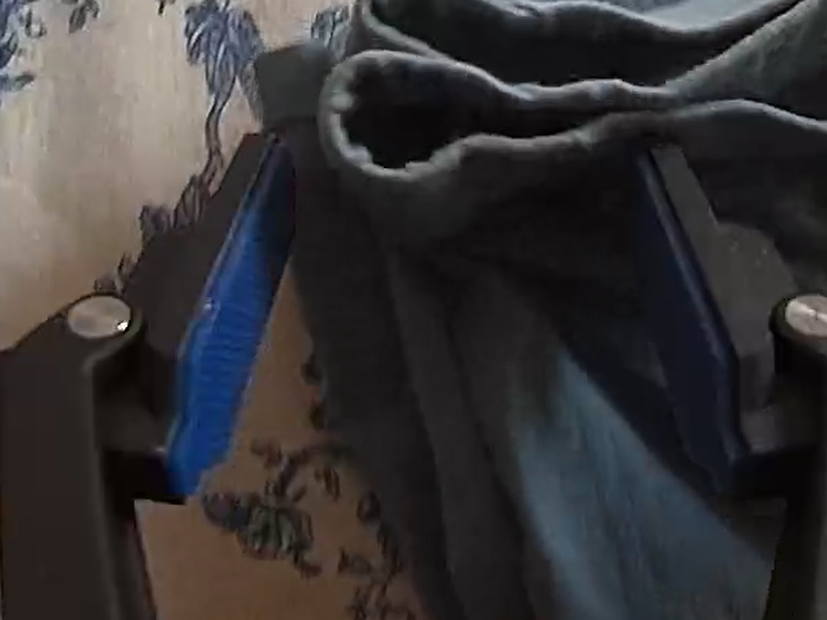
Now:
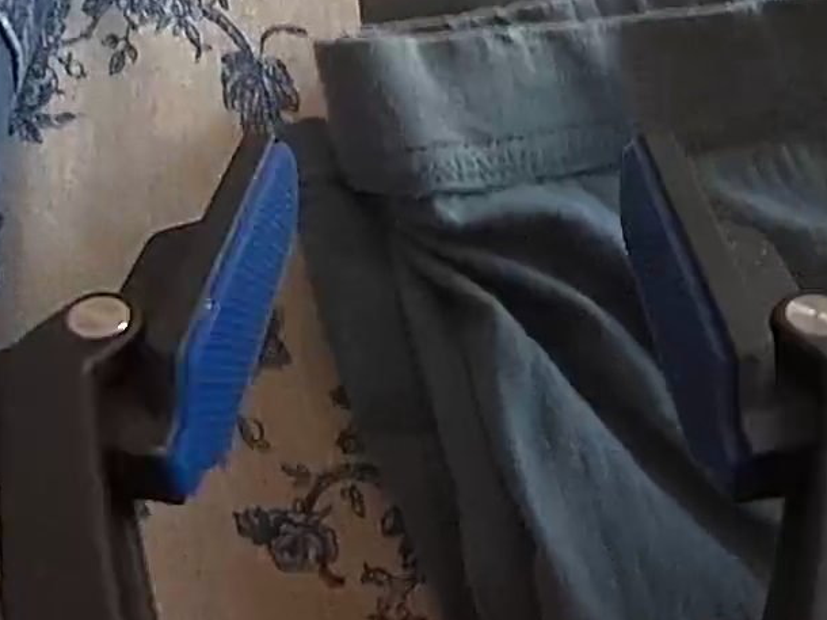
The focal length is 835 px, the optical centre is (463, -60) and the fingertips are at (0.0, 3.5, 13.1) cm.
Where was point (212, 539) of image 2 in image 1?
[181, 526]
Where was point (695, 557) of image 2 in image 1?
[705, 550]
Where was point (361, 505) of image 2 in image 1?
[336, 487]
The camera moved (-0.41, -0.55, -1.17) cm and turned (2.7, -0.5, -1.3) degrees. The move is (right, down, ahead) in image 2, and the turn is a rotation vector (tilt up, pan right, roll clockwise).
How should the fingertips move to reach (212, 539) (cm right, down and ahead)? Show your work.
Match in image 1: (181, 526)
Lens distortion: too large to triangulate
Depth by eye ~ 11.6 cm
Right of the camera ~ -4.5 cm
Down from the camera ~ 10.7 cm
Offset = (right, down, depth) - fingertips = (-4.5, 10.7, 11.6) - (0.0, 3.5, 13.1) = (-4.5, 7.2, -1.5) cm
Between the fingers? no
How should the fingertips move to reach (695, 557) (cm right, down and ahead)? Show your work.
Match in image 1: (705, 550)
Lens distortion: too large to triangulate
Depth by eye ~ 10.0 cm
Right of the camera ~ 3.6 cm
Down from the camera ~ 9.6 cm
Offset = (right, down, depth) - fingertips = (3.6, 9.6, 10.0) - (0.0, 3.5, 13.1) = (3.6, 6.1, -3.1) cm
Between the fingers? no
